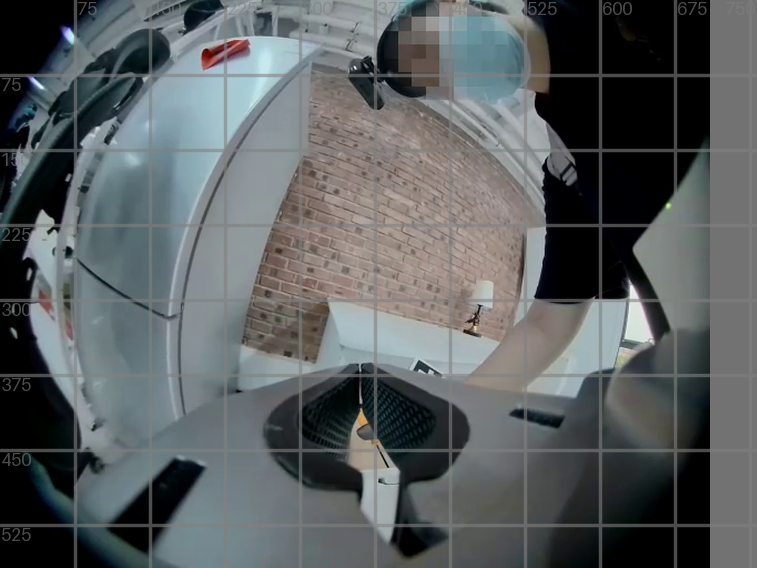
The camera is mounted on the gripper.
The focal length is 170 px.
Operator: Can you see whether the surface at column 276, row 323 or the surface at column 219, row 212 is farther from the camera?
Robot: Checking the surface at column 276, row 323 against the surface at column 219, row 212, the farther from the camera turns out to be the surface at column 276, row 323.
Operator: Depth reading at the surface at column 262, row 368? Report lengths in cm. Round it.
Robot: From the lens, the surface at column 262, row 368 is about 81 cm away.
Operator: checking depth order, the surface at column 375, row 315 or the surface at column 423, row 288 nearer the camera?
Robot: Out of the surface at column 375, row 315 and the surface at column 423, row 288, closest to the camera is the surface at column 375, row 315.
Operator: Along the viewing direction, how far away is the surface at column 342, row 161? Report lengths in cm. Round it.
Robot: The z-distance from the camera to the surface at column 342, row 161 is 88 cm.
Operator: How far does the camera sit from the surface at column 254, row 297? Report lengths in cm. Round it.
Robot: The depth of the surface at column 254, row 297 is 81 cm.
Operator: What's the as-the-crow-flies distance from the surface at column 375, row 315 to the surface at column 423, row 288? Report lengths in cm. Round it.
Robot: From the surface at column 375, row 315 to the surface at column 423, row 288 it is 45 cm.
